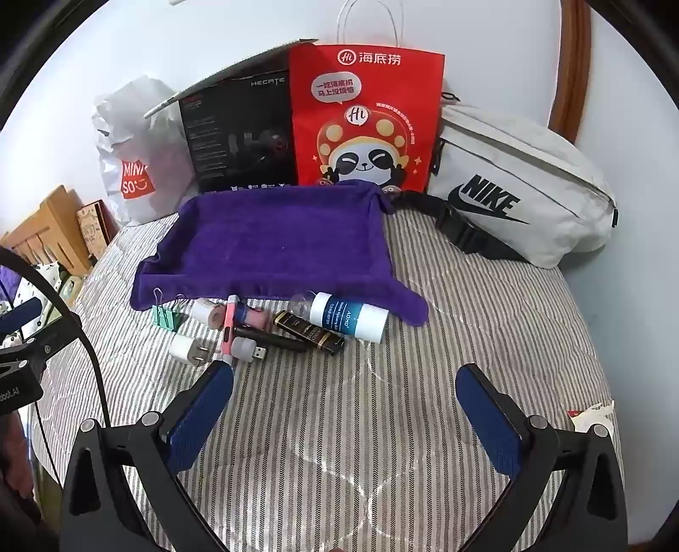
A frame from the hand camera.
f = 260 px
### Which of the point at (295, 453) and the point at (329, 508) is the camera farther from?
Looks like the point at (295, 453).

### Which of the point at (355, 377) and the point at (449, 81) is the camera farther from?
Looks like the point at (449, 81).

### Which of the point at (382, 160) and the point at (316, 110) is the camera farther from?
Looks like the point at (382, 160).

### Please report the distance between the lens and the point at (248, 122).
35.2cm.

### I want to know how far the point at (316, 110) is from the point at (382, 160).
Approximately 13.6cm.

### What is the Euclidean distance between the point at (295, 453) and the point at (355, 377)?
Straight line: 9.4cm.

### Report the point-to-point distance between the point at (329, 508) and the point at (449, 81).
They're about 61.7cm apart.

